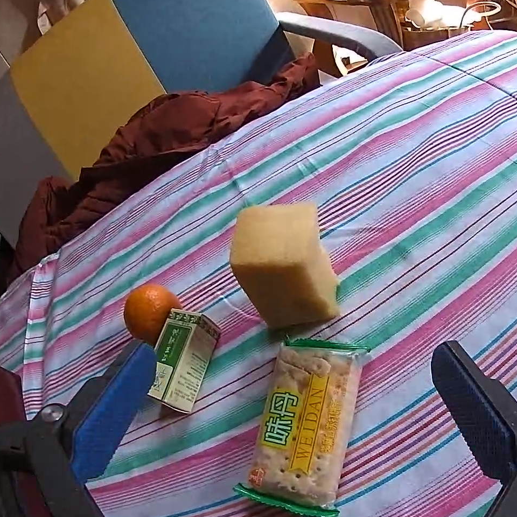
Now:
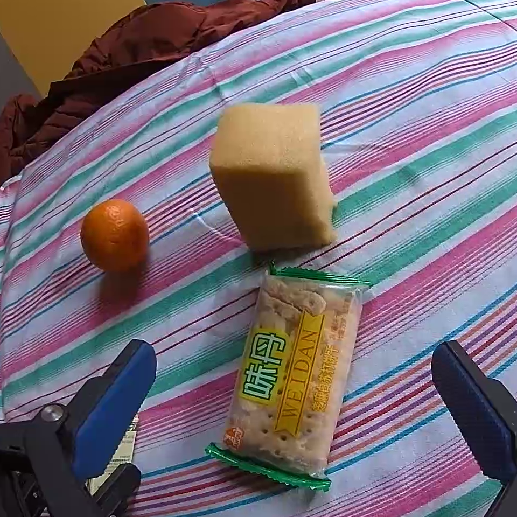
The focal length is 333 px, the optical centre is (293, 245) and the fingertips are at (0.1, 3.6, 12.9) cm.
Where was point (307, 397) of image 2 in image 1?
[316, 442]
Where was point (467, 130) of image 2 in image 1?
[453, 201]
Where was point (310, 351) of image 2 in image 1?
[318, 405]
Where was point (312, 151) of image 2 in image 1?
[311, 246]
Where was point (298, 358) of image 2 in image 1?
[308, 411]
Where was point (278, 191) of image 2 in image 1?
[286, 281]
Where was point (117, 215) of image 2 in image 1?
[156, 298]
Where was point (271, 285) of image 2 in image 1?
[285, 354]
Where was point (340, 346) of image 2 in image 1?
[343, 400]
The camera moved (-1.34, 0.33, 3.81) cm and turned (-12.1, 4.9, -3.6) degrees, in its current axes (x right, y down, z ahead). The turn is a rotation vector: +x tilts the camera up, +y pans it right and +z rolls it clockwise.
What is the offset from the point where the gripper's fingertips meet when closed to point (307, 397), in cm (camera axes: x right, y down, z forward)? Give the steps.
Match in image 1: (316, 442)
Lens distortion: too large to triangulate
Estimated depth ≈ 13.7 cm
Right of the camera ≈ 0.6 cm
Down from the camera ≈ 6.8 cm
Offset = (right, down, depth) - fingertips = (0.6, 6.8, 13.7) - (0.1, 3.6, 12.9) = (0.5, 3.2, 0.8) cm
Between the fingers? no
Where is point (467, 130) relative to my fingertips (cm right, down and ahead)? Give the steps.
Match in image 1: (453, 201)
Lens distortion: too large to triangulate
Estimated depth ≈ 20.4 cm
Right of the camera ≈ 12.5 cm
Down from the camera ≈ -8.3 cm
Offset = (right, down, depth) - fingertips = (12.5, -8.3, 20.4) - (0.1, 3.6, 12.9) = (12.4, -11.9, 7.5) cm
Between the fingers? no
